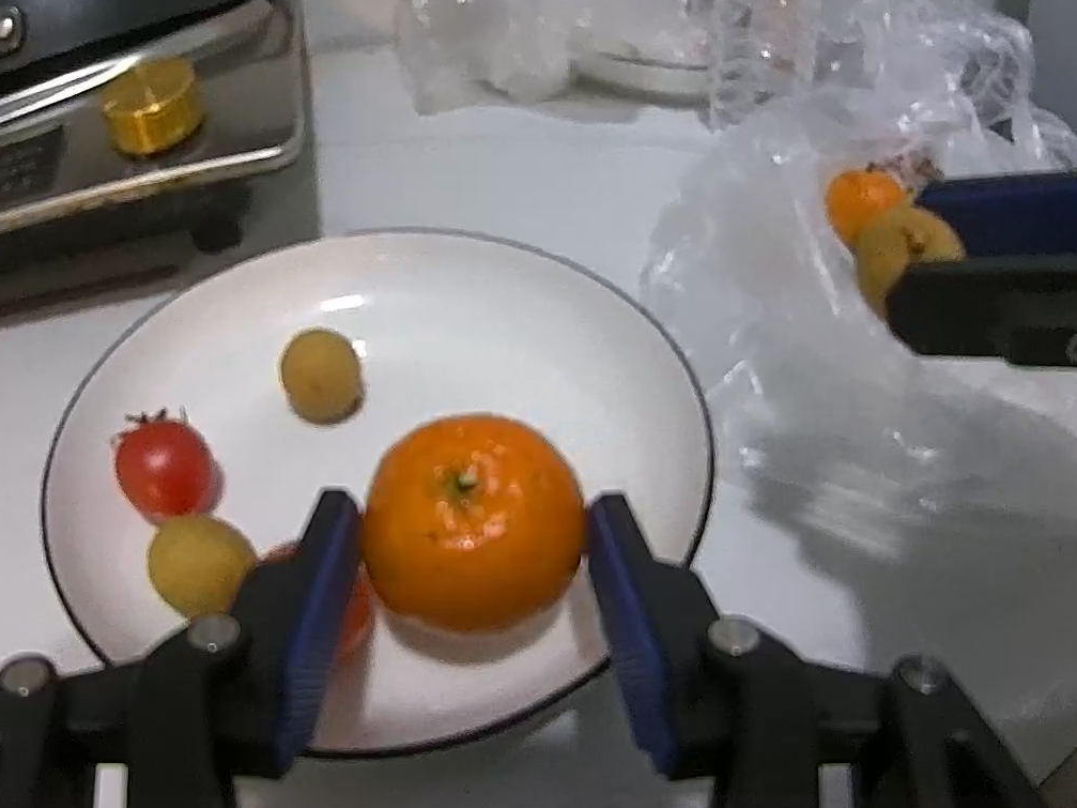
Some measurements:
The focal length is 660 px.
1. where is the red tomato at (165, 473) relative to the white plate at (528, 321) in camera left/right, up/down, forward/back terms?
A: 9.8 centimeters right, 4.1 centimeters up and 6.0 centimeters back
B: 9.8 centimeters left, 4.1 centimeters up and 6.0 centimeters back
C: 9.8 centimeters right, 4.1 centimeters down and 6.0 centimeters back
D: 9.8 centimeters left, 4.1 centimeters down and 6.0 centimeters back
D
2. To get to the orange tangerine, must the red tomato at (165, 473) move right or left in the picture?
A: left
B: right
B
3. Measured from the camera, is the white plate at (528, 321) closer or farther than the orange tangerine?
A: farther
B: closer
A
